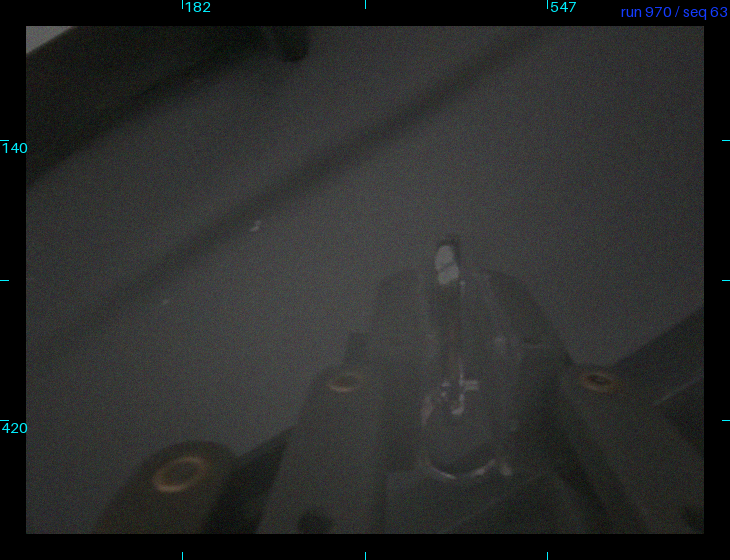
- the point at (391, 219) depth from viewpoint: 12.9 centimetres.
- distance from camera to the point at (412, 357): 7.4 centimetres.
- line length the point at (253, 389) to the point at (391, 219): 6.1 centimetres.
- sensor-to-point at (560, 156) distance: 12.6 centimetres.
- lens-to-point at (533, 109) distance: 12.6 centimetres.
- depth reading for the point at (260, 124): 13.2 centimetres.
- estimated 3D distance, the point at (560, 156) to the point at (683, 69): 4.4 centimetres.
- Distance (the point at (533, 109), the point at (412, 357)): 8.9 centimetres.
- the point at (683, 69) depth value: 12.3 centimetres.
